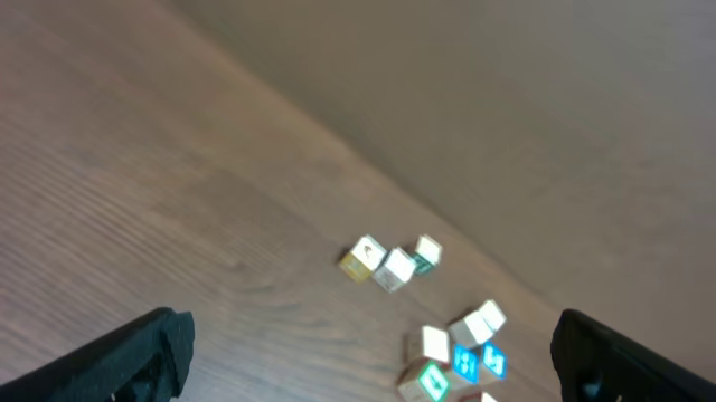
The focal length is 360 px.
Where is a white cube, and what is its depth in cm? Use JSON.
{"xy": [394, 273], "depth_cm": 39.0}
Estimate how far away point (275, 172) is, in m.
0.42
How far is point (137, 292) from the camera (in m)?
0.27
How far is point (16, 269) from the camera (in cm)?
24.2
